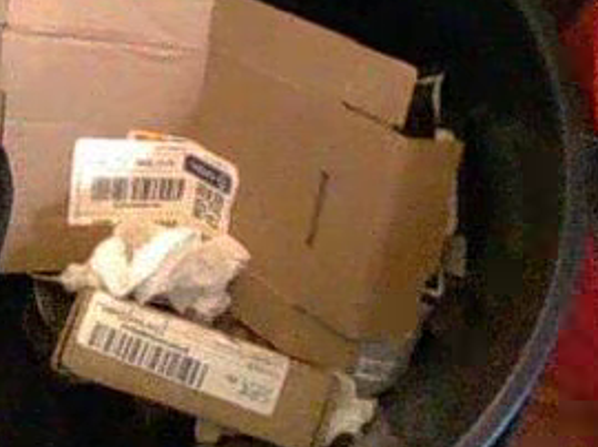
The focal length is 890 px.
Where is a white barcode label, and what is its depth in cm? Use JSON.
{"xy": [242, 372], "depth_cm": 42.4}
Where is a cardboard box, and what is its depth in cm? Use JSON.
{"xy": [129, 348], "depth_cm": 41.7}
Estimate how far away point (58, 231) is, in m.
0.46
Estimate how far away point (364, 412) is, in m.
0.43
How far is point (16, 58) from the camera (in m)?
0.42
